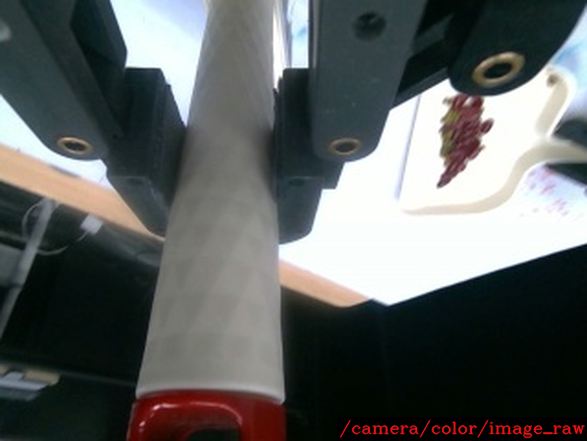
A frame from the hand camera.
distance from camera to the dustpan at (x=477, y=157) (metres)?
0.39

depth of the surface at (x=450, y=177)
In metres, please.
0.40

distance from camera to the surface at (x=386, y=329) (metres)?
1.49

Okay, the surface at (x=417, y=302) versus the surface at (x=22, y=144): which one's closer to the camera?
surface at (x=22, y=144)

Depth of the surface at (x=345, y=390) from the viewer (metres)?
1.54

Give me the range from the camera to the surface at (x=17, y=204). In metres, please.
1.58

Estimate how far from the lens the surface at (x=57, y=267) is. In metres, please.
1.57

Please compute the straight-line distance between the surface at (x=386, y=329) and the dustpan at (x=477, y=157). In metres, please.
1.21

